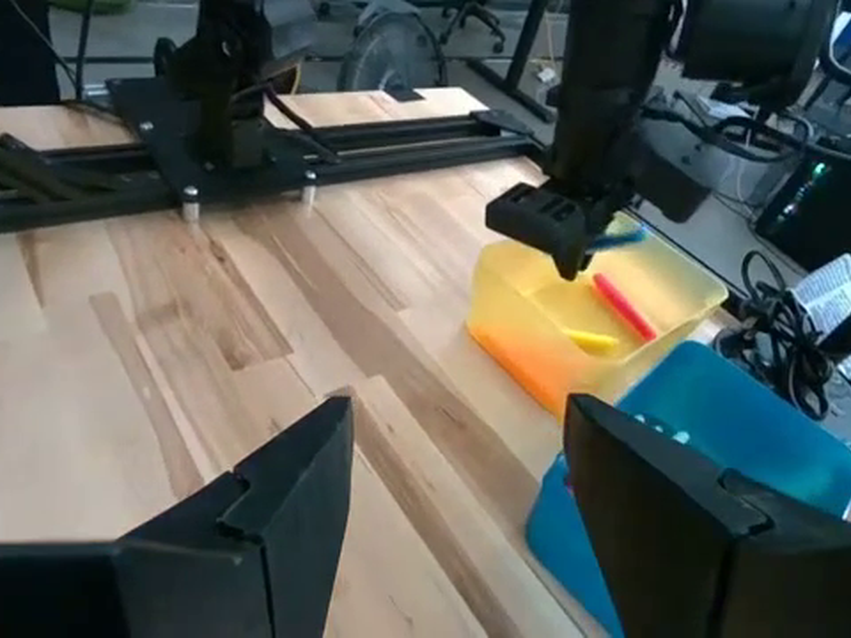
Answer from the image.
The approach-axis offset between the TCP and the yellow bin @ x=667, y=300 is 0.380 metres.
Along where the gripper points, the separation between its tips and the blue bin @ x=697, y=396 is 0.262 metres.
For alignment with the blue bin @ x=697, y=396, the direction of travel is right.
The lateral correction needed for the yellow bin @ x=667, y=300 is to the right.
